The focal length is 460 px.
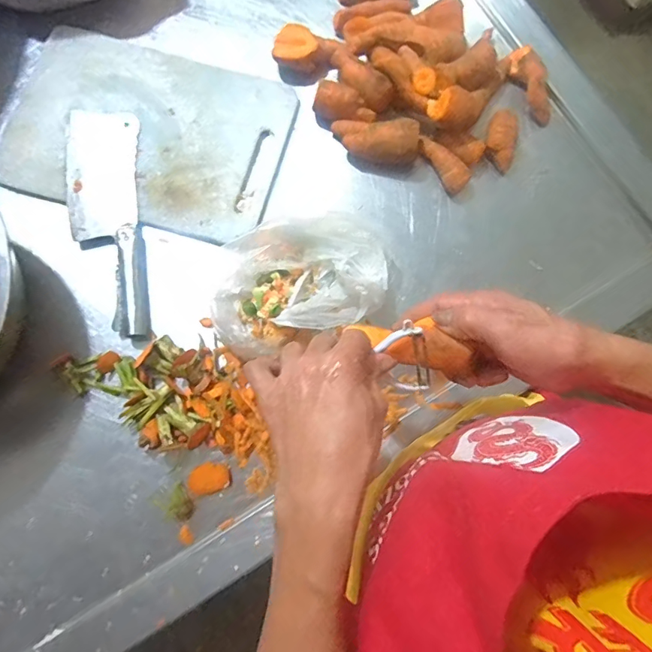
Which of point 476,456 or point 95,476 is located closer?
point 476,456

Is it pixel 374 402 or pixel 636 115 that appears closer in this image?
pixel 374 402

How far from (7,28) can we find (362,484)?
788 mm

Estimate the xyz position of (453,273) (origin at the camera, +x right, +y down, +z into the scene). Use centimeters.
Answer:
(16.2, -6.7, 58.6)

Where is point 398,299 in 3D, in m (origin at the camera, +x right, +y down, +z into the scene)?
(0.092, -0.034, 0.585)

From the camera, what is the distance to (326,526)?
0.927ft

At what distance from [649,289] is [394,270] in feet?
1.050

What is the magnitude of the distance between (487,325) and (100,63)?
60.0 cm

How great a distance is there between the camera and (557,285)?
587mm

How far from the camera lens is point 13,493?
1.777 ft

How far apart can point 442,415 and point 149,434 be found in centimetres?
33.7

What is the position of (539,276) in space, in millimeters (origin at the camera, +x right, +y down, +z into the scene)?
(273, -64, 588)

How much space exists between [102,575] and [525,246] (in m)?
0.633

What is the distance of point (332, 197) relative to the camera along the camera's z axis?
23.61 inches

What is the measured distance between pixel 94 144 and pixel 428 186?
432 mm

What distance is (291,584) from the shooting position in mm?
275

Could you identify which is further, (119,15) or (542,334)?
(119,15)

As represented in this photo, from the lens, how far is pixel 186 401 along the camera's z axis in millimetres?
532

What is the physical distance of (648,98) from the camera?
1466 mm

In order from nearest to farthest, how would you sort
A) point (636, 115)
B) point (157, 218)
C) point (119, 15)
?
1. point (157, 218)
2. point (119, 15)
3. point (636, 115)

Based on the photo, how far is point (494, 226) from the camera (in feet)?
1.964

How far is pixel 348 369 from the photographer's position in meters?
0.316

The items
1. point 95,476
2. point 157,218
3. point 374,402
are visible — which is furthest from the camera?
point 157,218
